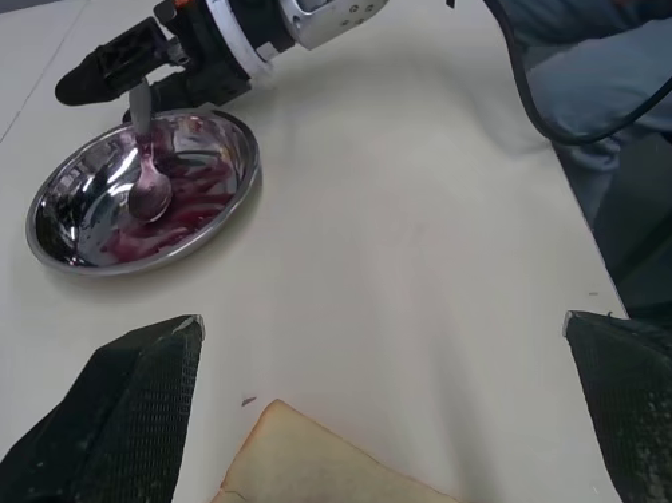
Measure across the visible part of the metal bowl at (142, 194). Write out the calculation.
Actual size ~ 13.7 cm
Edge pixels: (28, 244), (257, 146)
Size in pixels = sqrt((257 - 28)**2 + (244 - 146)**2) = 249 px
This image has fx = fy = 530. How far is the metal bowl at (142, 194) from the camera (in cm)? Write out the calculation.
Distance from the camera = focal length * actual size / size in pixels = 530 * 13.7 / 249 = 29.2 cm
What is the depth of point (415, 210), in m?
0.283
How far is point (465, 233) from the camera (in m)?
0.267
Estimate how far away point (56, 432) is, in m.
0.062
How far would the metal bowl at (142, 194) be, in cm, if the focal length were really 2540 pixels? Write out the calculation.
Distance from the camera = focal length * actual size / size in pixels = 2540 * 13.7 / 249 = 139.8 cm
